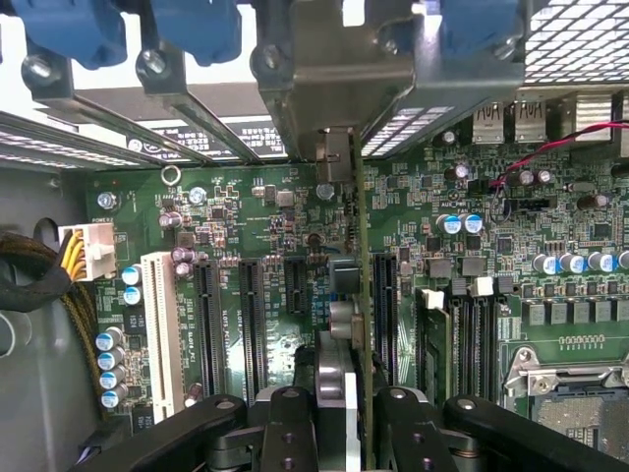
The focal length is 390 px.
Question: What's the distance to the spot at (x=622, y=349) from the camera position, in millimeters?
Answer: 185 mm

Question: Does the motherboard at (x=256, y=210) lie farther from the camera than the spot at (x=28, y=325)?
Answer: yep

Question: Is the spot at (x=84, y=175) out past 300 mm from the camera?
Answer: nope

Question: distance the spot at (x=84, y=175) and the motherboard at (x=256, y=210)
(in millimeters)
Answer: 79 mm

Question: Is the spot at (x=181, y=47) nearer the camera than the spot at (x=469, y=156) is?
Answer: yep

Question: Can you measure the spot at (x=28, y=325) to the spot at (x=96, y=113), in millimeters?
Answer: 99 mm

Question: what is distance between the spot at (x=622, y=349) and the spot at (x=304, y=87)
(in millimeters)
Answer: 206 mm

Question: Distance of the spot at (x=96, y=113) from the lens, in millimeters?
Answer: 83 mm

